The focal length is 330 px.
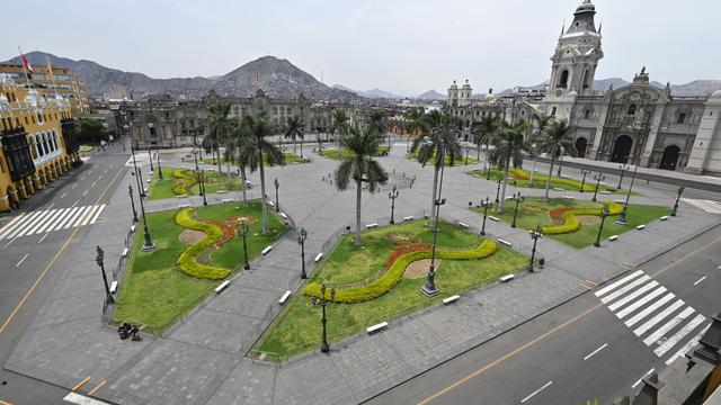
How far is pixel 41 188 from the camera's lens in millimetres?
53000

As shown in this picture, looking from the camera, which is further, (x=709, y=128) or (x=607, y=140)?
(x=607, y=140)

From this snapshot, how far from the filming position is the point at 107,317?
2173 centimetres

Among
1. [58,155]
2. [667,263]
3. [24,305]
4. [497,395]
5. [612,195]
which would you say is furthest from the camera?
[58,155]

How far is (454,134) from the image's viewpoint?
34.2m

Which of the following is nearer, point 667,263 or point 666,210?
point 667,263

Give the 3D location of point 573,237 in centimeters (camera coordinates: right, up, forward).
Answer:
(2277, -378, 3550)

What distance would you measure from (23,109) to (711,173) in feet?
391

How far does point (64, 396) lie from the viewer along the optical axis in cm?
1633

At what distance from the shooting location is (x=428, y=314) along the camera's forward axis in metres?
22.5

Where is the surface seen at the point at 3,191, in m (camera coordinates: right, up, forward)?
(-45.22, 1.36, 42.22)

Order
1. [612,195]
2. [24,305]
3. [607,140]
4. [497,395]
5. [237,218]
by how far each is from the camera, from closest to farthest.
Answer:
[497,395], [24,305], [237,218], [612,195], [607,140]

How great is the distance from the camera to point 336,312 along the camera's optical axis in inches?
892

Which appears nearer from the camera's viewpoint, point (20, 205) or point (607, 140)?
point (20, 205)

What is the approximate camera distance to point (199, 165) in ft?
232

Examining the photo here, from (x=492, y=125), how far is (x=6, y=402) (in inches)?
2407

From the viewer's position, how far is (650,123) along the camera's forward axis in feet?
229

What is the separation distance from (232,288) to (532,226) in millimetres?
32562

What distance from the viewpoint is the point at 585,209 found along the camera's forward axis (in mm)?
43531

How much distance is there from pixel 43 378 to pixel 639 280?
40.9 meters

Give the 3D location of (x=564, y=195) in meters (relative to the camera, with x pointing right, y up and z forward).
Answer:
(31.71, 1.14, 51.62)

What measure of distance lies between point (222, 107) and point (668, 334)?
195ft

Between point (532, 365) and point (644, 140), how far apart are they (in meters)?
77.1
